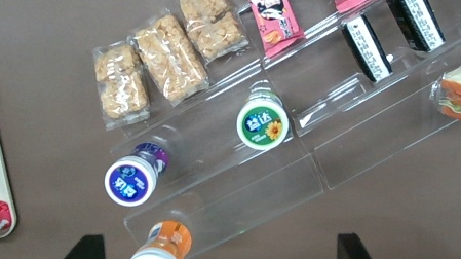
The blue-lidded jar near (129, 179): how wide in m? 0.051 m.
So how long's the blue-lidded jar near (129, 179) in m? 0.090 m.
